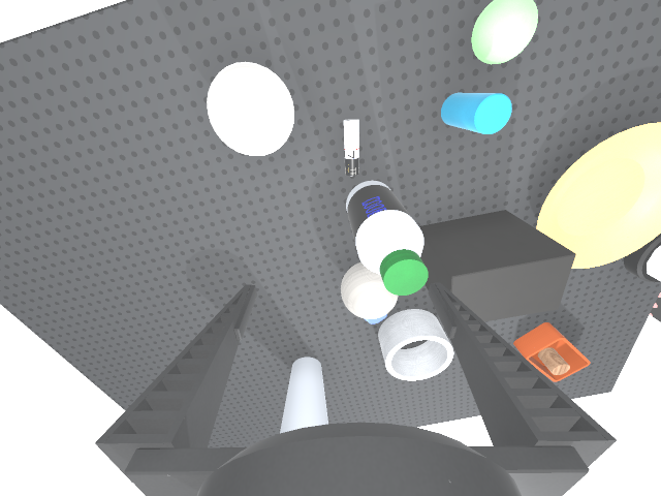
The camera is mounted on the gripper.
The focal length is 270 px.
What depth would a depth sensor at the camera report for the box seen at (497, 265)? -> roughly 23.1 centimetres
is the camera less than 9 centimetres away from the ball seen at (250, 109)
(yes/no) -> no
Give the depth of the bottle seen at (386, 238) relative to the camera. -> roughly 19.4 centimetres
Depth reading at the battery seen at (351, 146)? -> roughly 25.2 centimetres
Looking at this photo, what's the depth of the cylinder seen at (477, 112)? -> roughly 19.7 centimetres
